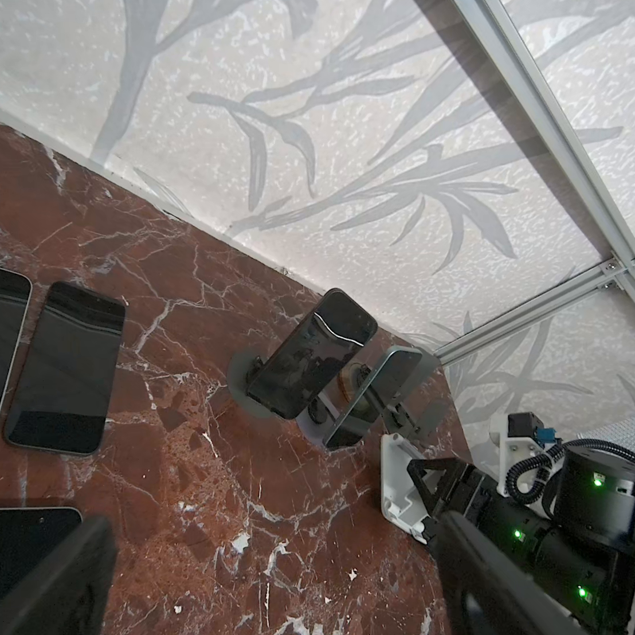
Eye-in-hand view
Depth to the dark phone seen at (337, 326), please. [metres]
It's about 0.398 m away.
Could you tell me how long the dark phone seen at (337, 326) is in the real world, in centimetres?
It's about 14.4 cm long.
